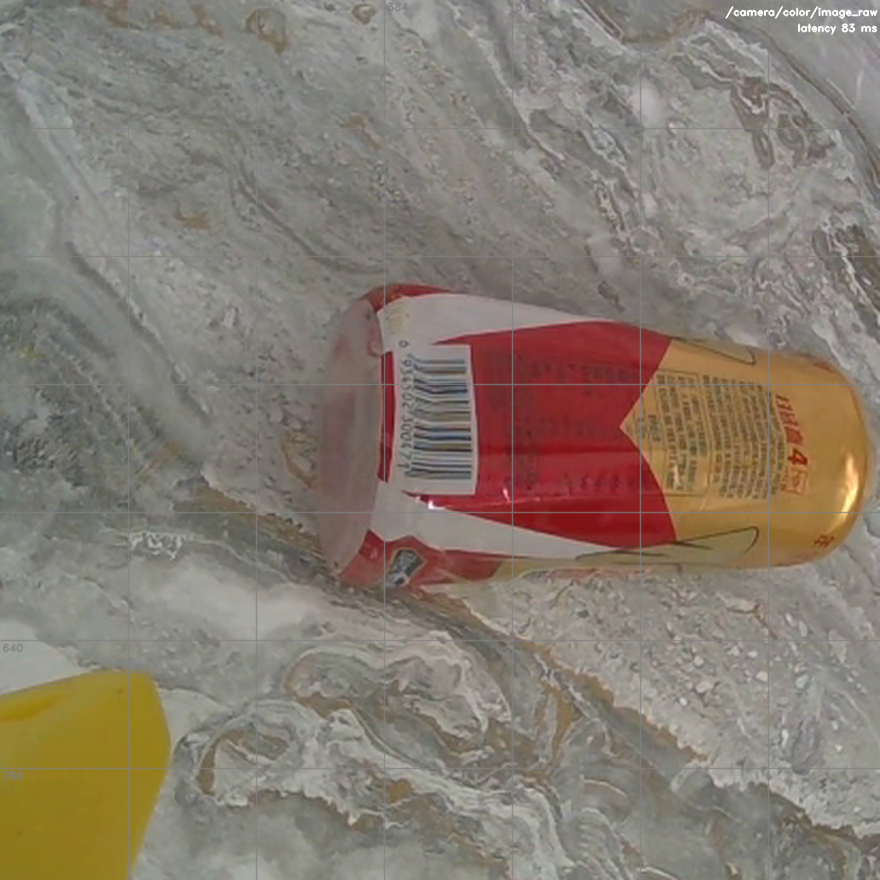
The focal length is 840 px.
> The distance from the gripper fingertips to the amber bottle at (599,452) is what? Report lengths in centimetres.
about 9.9 cm
